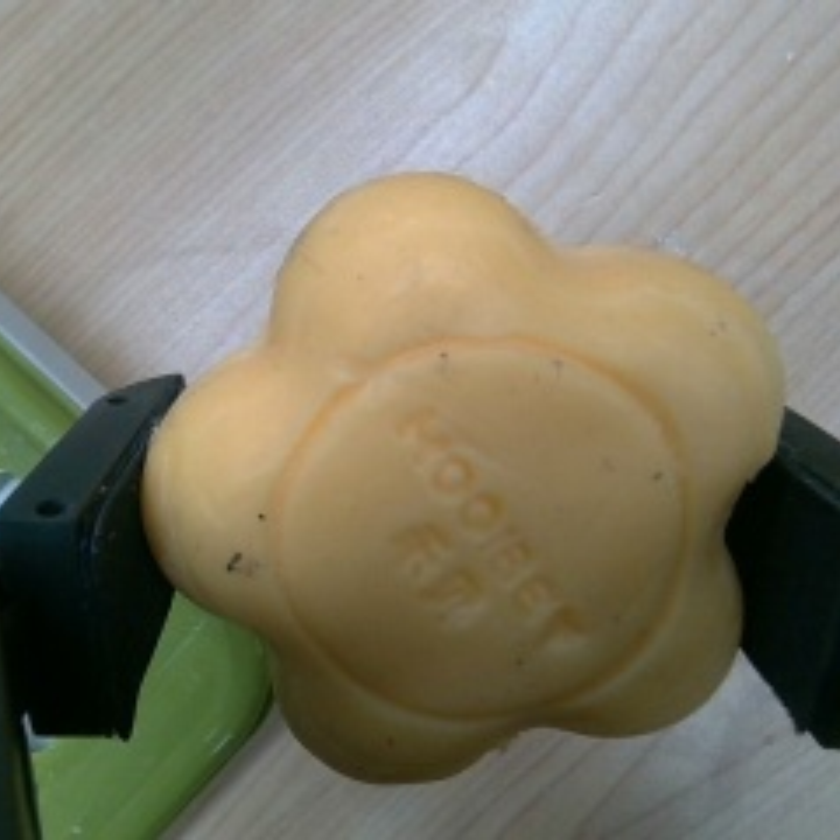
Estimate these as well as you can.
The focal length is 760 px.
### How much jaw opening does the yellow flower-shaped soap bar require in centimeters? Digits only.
5.5

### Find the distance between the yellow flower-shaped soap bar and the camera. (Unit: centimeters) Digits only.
6.1

